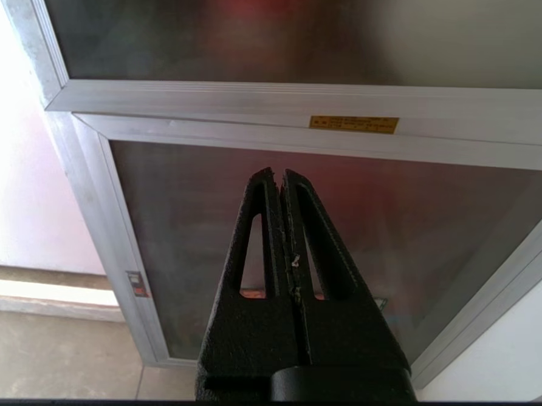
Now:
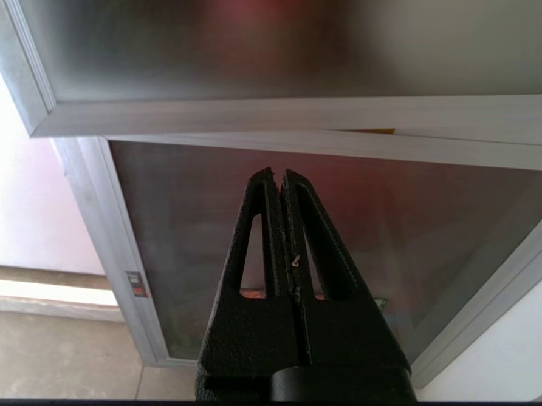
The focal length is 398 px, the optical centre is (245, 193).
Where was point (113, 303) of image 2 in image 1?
[113, 302]
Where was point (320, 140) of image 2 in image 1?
[320, 140]
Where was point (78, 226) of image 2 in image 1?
[79, 226]
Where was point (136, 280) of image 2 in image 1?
[136, 279]
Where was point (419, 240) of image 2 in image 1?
[419, 240]
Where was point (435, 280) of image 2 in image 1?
[435, 280]
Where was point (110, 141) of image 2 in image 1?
[111, 141]
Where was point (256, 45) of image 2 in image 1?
[257, 45]
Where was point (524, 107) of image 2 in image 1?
[523, 107]
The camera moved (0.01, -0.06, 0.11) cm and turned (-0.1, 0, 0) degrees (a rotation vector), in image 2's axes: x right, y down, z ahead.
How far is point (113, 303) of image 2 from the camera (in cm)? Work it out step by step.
Match in image 1: (113, 302)
Lens distortion: small
With the camera's turn undone = (113, 302) rotated by (0.1, 0, 0) degrees = (113, 301)
Disparity in y = 301 - 303 = -2 px, too small to triangulate
Estimated depth: about 116.0 cm
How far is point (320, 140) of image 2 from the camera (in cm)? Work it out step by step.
Match in image 1: (320, 140)
Lens distortion: small
With the camera's turn undone = (320, 140) rotated by (0.1, 0, 0) degrees = (320, 139)
Disparity in y = 139 - 140 = -1 px, too small to triangulate
Estimated depth: about 42.6 cm
